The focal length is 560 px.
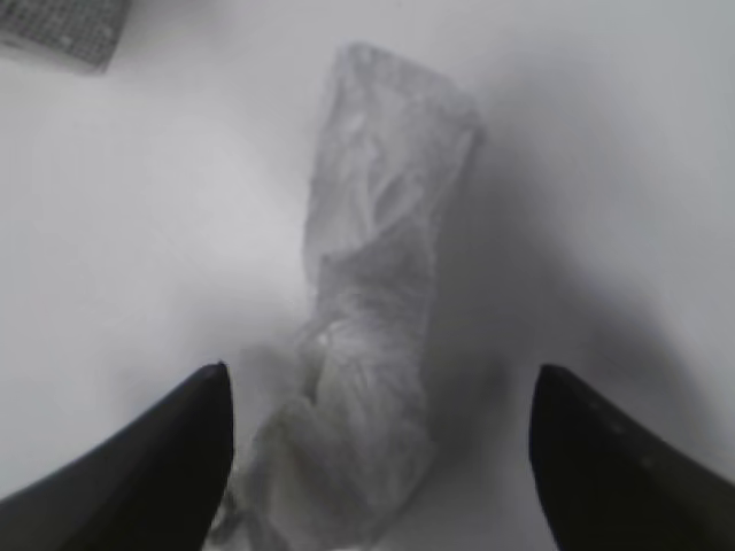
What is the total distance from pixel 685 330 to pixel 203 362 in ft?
0.42

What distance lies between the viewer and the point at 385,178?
0.14 meters

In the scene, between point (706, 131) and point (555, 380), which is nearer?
point (555, 380)

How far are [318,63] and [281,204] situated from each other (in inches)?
1.44

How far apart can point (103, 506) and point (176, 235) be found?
88 mm

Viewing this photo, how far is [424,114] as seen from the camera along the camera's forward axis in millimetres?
140

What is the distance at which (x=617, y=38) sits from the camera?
0.457 ft

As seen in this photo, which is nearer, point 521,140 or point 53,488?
point 53,488

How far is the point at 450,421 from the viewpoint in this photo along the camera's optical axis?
15.3 cm

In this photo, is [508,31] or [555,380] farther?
[508,31]

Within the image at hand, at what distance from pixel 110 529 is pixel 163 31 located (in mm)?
116

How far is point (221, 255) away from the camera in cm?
14.8

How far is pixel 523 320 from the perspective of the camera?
0.488ft

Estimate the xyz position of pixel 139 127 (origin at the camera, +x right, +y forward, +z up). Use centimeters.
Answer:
(-5.8, 14.4, 3.3)

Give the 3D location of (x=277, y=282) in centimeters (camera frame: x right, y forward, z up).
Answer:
(-2.4, 14.9, -0.7)

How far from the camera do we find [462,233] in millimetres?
146

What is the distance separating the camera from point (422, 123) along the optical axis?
0.460 feet
